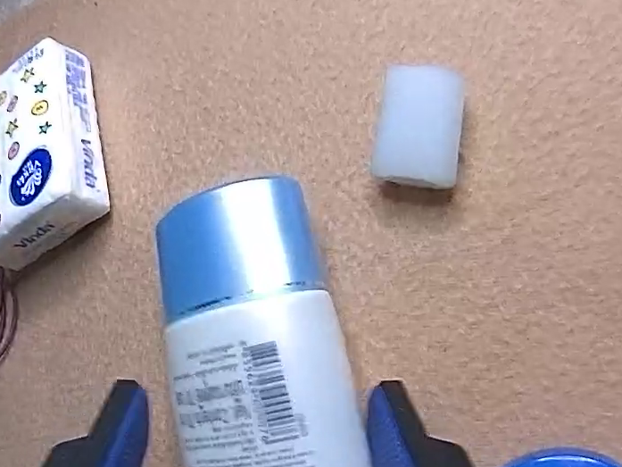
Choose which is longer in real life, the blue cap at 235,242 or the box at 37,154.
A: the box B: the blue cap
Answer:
A
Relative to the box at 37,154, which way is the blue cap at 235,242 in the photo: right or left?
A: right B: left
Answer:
A
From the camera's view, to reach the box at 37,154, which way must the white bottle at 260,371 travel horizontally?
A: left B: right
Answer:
A
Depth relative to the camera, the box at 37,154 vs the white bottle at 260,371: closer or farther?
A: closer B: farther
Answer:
B
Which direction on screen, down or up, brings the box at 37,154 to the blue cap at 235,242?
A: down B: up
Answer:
A
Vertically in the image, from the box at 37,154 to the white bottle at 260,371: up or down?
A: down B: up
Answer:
A
